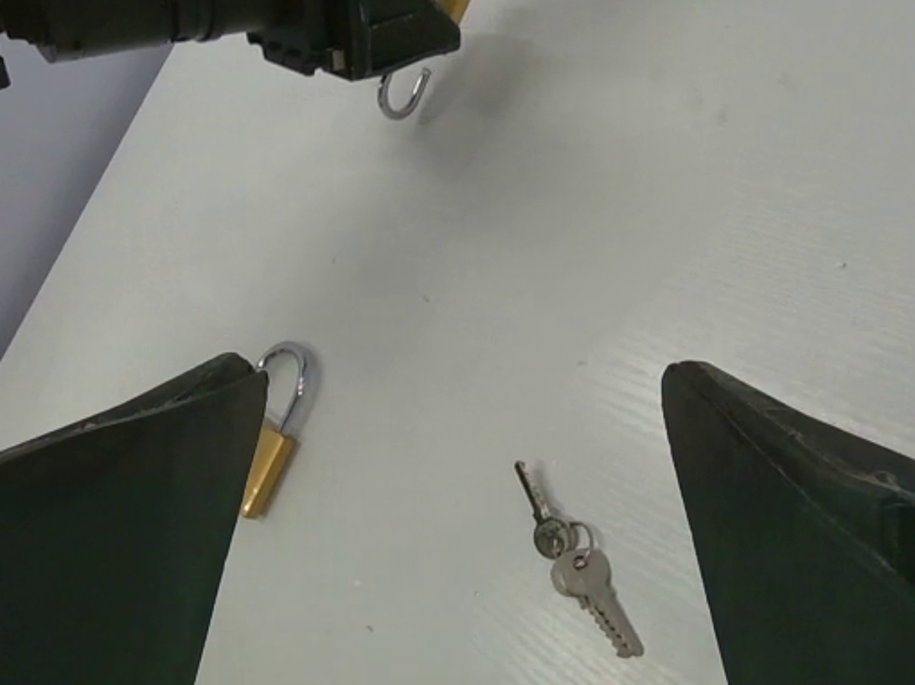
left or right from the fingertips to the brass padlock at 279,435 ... Left
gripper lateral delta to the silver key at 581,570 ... Right by 4.7 centimetres
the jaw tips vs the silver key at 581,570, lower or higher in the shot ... Higher
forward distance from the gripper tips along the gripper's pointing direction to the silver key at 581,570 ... 1.2 centimetres
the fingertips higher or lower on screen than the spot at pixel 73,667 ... Higher
